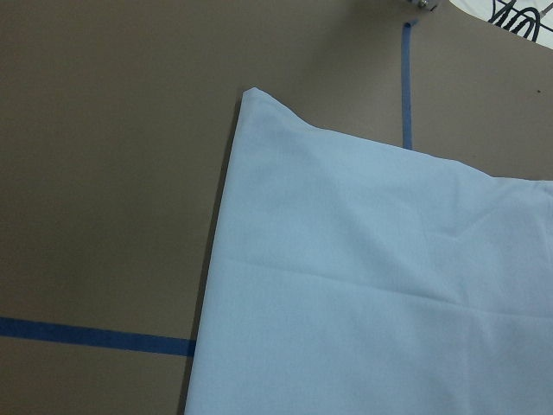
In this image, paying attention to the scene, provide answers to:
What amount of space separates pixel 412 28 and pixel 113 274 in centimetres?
38.1

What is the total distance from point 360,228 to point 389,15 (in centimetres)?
24.5

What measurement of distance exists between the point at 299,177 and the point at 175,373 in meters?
0.165

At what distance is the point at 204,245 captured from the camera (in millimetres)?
279

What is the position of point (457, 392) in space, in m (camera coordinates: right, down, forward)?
(0.136, 0.138, 0.303)

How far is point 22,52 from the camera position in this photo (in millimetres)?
281

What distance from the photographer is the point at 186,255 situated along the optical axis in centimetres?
27.3

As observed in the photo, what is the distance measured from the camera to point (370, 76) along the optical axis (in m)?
0.384

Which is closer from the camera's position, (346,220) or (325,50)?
(346,220)

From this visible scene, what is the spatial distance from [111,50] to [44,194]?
12.3 centimetres

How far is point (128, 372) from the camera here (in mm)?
239

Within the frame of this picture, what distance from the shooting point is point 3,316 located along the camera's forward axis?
228 mm

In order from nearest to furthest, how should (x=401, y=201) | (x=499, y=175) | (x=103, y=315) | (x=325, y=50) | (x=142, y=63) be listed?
1. (x=103, y=315)
2. (x=142, y=63)
3. (x=401, y=201)
4. (x=325, y=50)
5. (x=499, y=175)

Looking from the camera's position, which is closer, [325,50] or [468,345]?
[468,345]

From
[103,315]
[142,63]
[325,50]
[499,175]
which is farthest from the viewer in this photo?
[499,175]

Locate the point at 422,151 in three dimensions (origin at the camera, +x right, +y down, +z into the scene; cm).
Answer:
(13.5, -5.4, 37.5)

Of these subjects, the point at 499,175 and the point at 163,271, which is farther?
the point at 499,175

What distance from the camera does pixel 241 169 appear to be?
11.96 inches

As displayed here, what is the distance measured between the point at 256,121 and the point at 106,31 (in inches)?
5.23

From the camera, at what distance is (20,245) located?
243 millimetres

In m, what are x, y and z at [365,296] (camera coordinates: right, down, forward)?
(0.067, 0.066, 0.303)

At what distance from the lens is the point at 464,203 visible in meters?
0.371

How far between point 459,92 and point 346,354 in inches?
11.69
